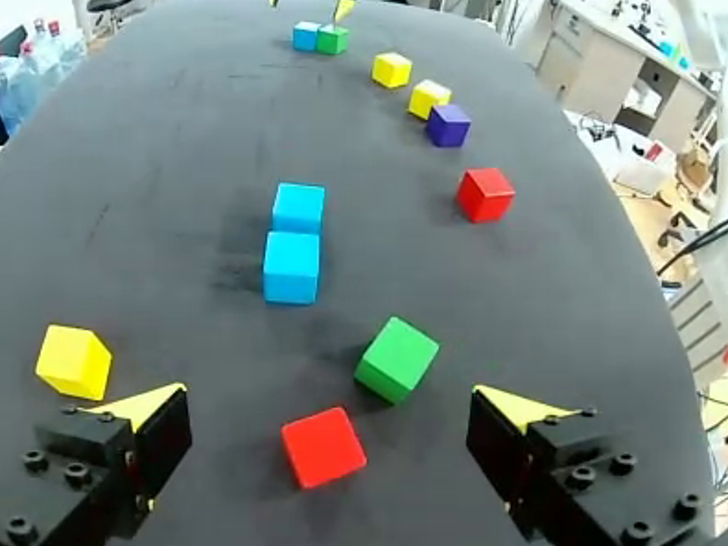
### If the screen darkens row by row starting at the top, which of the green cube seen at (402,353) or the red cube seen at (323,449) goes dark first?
the green cube

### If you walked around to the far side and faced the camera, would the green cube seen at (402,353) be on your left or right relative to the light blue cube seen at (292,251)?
left

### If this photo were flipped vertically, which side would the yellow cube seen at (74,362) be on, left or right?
left

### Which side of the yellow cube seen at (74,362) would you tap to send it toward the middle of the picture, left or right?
left

